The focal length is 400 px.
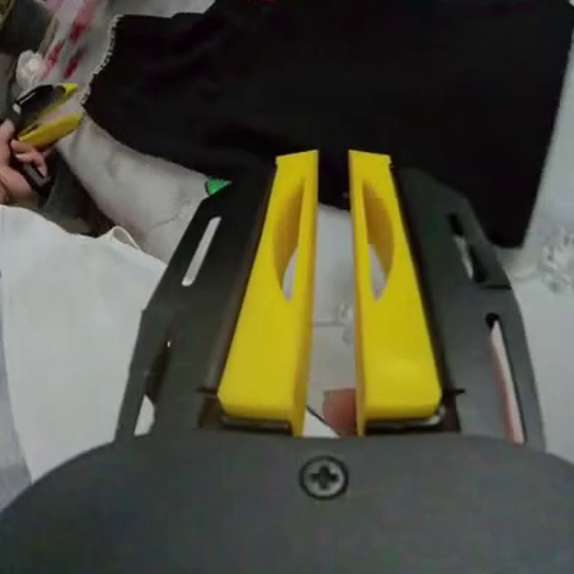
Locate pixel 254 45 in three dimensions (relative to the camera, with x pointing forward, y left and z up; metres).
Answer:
(0.359, 0.037, 0.242)

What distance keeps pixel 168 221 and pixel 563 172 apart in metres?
0.380

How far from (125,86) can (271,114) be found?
322 millimetres

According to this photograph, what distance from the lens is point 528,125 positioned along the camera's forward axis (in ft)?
0.683

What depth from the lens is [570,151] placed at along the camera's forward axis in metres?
0.195

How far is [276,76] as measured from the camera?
1.123 ft

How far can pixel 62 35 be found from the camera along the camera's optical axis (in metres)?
0.974

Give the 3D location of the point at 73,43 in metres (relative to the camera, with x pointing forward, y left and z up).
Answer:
(0.870, 0.599, 0.611)

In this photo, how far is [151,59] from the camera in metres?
0.484

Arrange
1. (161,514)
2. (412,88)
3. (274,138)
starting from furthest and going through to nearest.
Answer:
1. (274,138)
2. (412,88)
3. (161,514)

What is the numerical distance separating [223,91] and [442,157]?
10.18 inches

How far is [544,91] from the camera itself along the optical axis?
0.656ft

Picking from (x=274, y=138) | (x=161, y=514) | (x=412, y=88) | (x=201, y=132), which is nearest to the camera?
(x=161, y=514)

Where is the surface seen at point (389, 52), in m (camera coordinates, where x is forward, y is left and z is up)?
(0.269, -0.080, 0.178)

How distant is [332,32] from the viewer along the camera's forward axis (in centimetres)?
30.4

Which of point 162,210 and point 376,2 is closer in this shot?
point 376,2

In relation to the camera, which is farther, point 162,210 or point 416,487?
point 162,210

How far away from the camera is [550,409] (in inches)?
7.95

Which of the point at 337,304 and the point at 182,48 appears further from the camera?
the point at 182,48

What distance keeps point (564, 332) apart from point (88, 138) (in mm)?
737

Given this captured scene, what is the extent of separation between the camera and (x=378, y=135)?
27.4cm

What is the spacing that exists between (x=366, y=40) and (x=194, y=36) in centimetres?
24.9
